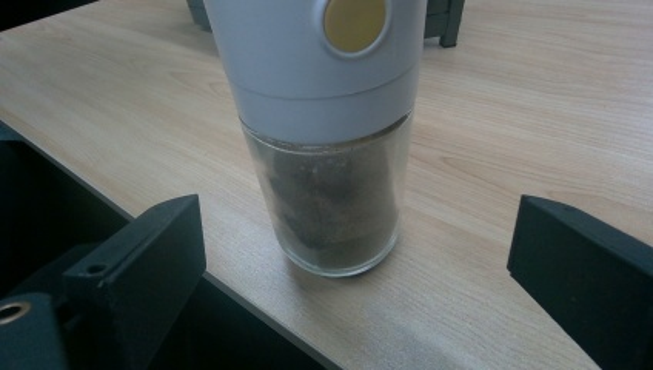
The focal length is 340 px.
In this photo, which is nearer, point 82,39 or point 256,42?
point 256,42

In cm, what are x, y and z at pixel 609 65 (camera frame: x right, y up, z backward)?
(19.9, 8.4, -23.4)

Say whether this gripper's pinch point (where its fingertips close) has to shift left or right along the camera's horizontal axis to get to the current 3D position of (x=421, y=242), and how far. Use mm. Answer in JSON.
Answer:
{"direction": "right", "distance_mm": 32}

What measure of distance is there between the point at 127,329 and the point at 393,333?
0.086 meters

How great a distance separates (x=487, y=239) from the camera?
0.461 feet

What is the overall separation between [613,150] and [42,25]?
2.011ft

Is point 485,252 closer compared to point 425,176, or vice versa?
point 485,252

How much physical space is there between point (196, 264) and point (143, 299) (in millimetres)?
24

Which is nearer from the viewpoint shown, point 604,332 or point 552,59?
point 604,332

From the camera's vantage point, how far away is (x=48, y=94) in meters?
0.279

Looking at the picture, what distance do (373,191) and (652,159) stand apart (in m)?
0.160

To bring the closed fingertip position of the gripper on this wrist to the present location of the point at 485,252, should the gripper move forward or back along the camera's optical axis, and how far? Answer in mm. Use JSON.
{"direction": "forward", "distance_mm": 24}

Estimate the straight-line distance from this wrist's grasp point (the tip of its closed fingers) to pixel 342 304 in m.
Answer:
0.041

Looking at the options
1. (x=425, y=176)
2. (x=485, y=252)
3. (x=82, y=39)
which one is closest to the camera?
(x=485, y=252)

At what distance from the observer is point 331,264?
0.410 ft

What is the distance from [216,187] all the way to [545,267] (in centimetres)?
15.1

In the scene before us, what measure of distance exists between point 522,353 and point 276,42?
0.391ft

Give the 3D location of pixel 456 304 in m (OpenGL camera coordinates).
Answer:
(0.048, -0.044, -0.122)

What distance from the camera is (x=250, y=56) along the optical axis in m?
0.072

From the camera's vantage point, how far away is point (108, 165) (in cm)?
20.2

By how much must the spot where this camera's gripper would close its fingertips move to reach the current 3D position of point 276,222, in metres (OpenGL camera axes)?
(-0.027, -0.008, -0.013)

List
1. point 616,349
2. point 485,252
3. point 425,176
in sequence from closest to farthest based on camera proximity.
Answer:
point 616,349
point 485,252
point 425,176

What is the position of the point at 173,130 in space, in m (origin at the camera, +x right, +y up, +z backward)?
(-0.102, 0.036, -0.223)

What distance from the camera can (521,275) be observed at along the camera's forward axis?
86 mm

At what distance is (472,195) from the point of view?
16.0cm

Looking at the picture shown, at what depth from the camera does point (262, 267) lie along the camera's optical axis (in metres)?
0.141

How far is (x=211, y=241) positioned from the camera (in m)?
0.154
